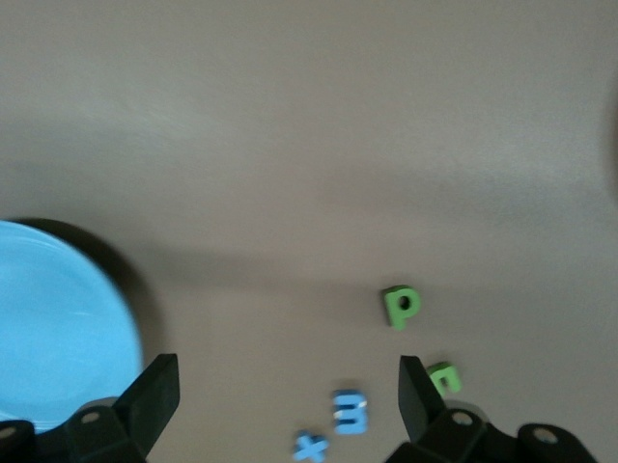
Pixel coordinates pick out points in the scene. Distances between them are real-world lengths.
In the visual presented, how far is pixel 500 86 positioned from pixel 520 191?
7.6cm

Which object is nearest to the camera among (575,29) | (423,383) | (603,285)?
(423,383)

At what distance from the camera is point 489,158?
0.269 meters

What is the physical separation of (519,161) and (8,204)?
38.1 cm

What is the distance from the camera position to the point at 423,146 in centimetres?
26.7

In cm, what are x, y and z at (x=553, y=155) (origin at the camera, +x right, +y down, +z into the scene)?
(17.4, -5.8, 26.8)

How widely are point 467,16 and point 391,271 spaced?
0.184m

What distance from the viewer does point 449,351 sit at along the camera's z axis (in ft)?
0.983

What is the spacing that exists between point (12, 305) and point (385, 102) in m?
0.323

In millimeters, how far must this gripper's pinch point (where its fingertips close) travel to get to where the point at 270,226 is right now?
137

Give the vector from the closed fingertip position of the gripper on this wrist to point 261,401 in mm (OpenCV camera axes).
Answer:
(-32, 76, 146)

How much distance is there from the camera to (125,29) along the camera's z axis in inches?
10.01

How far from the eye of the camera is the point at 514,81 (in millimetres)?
258

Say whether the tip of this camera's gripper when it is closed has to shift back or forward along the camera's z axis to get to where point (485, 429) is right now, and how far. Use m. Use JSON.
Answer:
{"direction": "back", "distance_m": 0.064}

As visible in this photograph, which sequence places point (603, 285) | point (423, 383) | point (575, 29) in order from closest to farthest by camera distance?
point (423, 383)
point (575, 29)
point (603, 285)

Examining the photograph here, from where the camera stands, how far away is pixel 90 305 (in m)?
0.288

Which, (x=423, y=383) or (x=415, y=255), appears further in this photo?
(x=415, y=255)

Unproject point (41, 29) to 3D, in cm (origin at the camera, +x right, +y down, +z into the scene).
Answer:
(-18.6, -14.2, 25.5)

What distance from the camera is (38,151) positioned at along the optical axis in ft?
0.891

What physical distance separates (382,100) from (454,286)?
0.491 ft

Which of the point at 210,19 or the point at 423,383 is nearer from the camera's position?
the point at 423,383

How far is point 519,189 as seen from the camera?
0.273 meters

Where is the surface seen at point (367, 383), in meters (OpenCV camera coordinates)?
(0.045, 0.121, 0.306)

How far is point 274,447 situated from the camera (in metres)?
0.319

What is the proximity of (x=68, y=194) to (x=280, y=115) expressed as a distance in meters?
0.170

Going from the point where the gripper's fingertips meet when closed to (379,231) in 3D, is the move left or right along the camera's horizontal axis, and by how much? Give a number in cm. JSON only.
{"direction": "right", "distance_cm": 6.1}
